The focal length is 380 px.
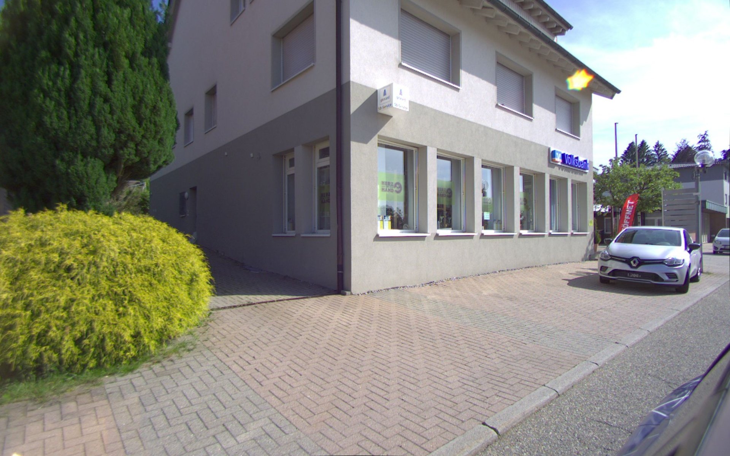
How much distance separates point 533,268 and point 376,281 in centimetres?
585

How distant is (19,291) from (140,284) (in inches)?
36.3

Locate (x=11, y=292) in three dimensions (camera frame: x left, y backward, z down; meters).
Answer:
(3.02, -3.28, 0.57)

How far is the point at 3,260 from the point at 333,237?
5.00 m

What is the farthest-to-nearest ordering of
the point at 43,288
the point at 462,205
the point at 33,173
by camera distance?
the point at 462,205 > the point at 33,173 > the point at 43,288

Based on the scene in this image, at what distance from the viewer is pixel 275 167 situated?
962 centimetres

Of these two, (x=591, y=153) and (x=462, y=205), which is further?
(x=591, y=153)

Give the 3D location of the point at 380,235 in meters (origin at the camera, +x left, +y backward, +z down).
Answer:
(-0.42, -7.63, 0.23)

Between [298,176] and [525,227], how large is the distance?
8.39 meters

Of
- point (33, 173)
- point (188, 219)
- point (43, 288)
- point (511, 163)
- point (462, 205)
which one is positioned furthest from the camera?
point (188, 219)

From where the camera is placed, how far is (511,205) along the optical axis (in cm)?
1136

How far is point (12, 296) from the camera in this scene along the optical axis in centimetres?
326

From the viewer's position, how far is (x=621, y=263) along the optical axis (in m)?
8.74

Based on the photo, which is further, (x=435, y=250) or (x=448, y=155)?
(x=448, y=155)

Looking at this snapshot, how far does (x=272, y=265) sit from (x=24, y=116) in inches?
226

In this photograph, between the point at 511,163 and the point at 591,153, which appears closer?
the point at 511,163

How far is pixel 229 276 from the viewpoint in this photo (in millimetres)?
8703

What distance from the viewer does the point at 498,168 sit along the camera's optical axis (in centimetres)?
1165

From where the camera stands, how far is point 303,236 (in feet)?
27.8

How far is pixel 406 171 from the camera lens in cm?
916

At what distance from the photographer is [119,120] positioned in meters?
5.17

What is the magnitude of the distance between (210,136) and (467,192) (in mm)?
8894

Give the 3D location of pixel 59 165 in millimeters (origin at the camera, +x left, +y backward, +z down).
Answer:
(3876, -4871, -716)
